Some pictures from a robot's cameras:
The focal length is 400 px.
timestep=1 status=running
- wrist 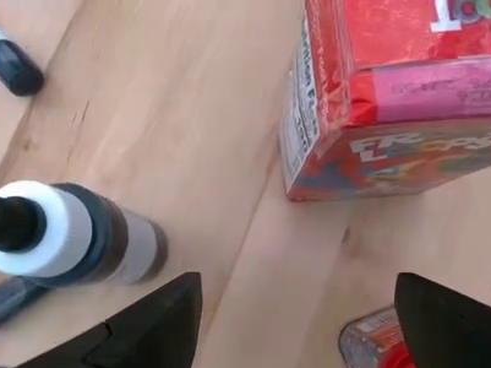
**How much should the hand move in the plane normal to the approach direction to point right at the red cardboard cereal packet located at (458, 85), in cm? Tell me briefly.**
3 cm to the right and 5 cm up, roughly.

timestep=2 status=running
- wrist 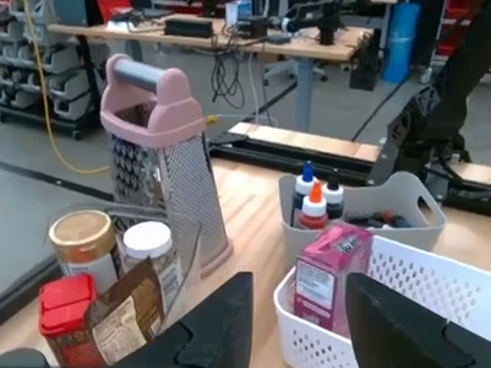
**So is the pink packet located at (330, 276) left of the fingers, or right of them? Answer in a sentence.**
The answer is right.

